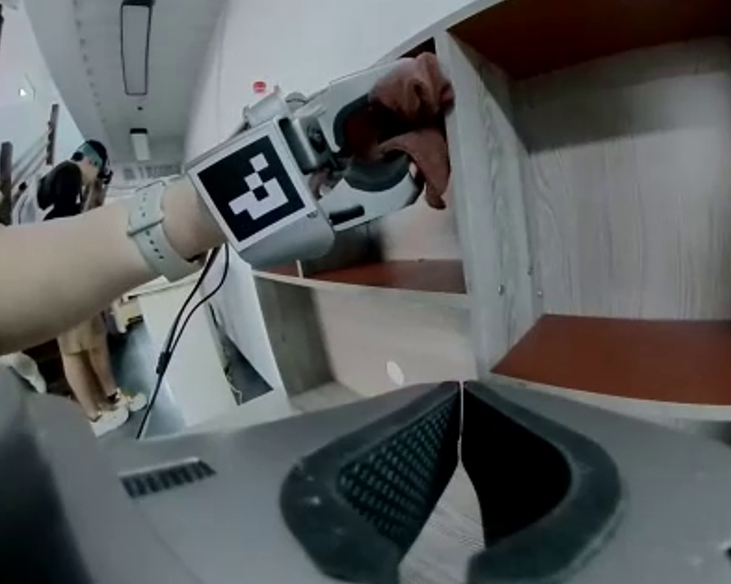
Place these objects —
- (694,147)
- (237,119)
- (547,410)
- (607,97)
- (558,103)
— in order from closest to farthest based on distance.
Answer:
(547,410), (694,147), (607,97), (558,103), (237,119)

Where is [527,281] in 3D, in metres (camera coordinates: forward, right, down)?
(0.247, 0.158, -0.007)

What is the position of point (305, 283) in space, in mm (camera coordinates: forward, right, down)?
(439, -89, -12)

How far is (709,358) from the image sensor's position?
10.5 centimetres

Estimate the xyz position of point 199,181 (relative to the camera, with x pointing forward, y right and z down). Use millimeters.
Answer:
(138, -88, -53)

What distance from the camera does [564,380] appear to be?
16.6 centimetres

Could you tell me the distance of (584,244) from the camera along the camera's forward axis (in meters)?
0.22

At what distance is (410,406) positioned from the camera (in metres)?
0.09

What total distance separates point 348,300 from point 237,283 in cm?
111.4

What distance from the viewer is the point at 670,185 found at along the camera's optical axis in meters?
0.14

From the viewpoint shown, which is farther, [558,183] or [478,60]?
[558,183]

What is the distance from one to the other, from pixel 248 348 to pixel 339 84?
1.83 metres

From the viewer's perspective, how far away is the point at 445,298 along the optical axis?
0.22m

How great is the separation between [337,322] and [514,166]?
1.823 feet

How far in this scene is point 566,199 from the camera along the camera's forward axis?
22.2 centimetres

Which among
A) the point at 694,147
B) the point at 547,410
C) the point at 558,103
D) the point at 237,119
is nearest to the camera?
the point at 547,410

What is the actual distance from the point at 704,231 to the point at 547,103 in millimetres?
201

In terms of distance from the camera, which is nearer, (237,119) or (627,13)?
(627,13)

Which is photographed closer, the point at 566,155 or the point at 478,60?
the point at 478,60

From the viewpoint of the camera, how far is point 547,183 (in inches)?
9.14

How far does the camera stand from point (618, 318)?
208mm

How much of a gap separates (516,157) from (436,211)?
0.498 feet
